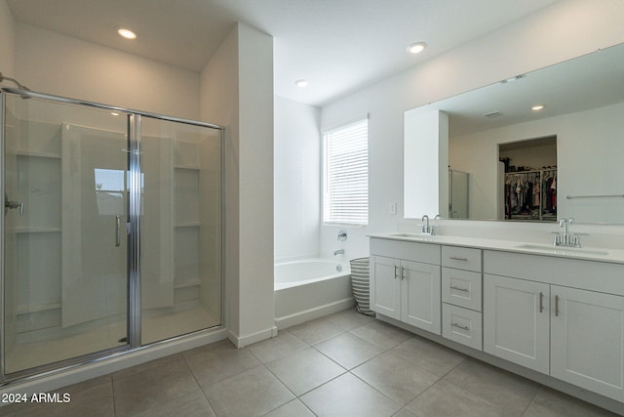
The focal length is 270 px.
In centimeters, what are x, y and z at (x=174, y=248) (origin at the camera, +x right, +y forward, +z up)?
(-132, 256, -38)

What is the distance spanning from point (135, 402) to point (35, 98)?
6.65ft

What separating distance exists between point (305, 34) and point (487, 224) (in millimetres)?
2270

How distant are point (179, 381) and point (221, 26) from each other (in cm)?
267

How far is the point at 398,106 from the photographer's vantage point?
2.94 m

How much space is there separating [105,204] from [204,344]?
4.62 ft

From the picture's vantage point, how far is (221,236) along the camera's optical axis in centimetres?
247

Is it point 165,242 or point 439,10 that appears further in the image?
point 165,242

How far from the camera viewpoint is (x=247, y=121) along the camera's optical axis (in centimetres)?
223

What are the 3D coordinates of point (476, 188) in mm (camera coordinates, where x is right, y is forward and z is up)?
(1493, 2432, 177)

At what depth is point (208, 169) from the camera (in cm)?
259

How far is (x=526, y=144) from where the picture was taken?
2.13 meters

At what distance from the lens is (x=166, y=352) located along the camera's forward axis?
6.81 feet

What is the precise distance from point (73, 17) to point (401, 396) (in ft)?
11.7

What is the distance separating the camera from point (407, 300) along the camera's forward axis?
2336mm

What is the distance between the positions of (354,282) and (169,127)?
7.83 ft

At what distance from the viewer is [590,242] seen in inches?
72.7

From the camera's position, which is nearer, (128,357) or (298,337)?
(128,357)

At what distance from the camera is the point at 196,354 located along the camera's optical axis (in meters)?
2.09

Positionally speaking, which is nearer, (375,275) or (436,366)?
(436,366)

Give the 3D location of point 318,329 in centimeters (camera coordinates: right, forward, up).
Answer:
(6, 249, -112)
